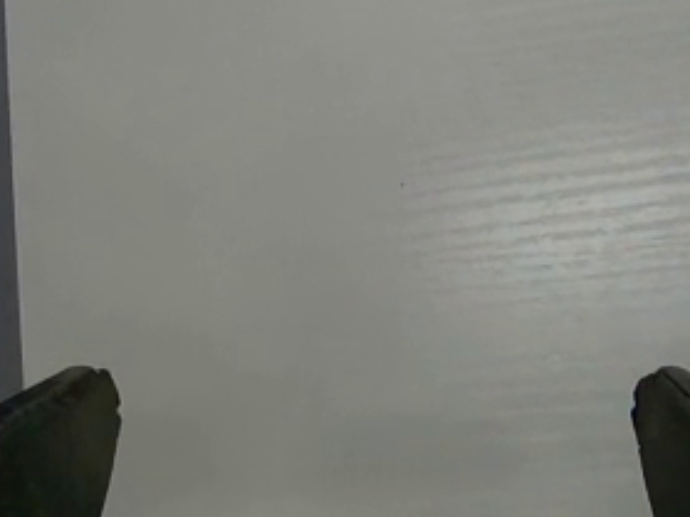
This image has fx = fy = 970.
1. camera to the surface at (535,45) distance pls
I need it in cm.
25.1
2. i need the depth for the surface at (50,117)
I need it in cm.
29.9
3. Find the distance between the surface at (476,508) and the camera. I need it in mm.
250
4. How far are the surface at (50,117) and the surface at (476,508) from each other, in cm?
17.0
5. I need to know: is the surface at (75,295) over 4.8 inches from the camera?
Yes
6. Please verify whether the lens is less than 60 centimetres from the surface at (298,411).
Yes
